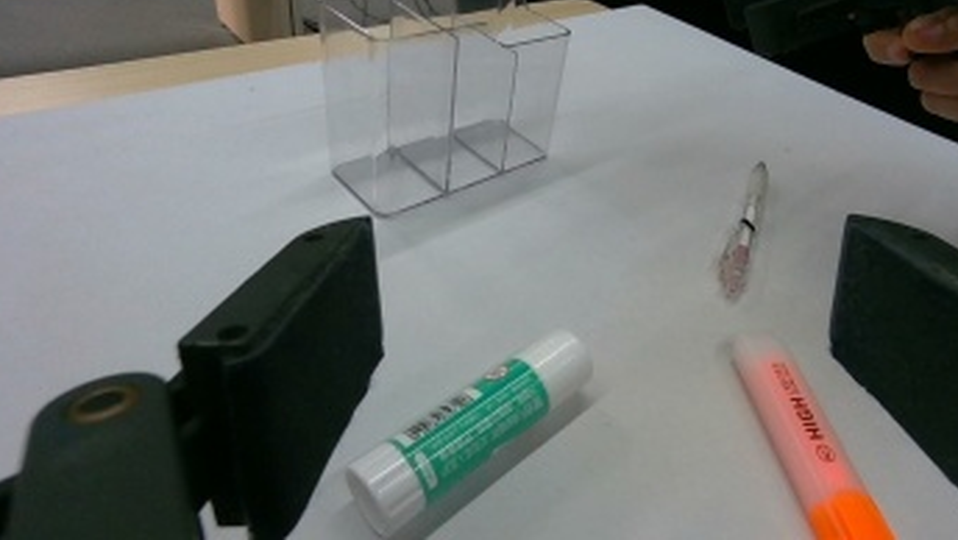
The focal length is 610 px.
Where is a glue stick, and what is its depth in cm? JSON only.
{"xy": [405, 474], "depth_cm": 19.0}
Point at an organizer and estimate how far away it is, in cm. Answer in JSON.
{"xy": [444, 54], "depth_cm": 29.1}
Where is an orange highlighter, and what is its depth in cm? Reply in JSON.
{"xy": [839, 507], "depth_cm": 21.3}
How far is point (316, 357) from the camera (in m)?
0.076
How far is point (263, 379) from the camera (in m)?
0.065
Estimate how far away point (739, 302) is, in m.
0.315
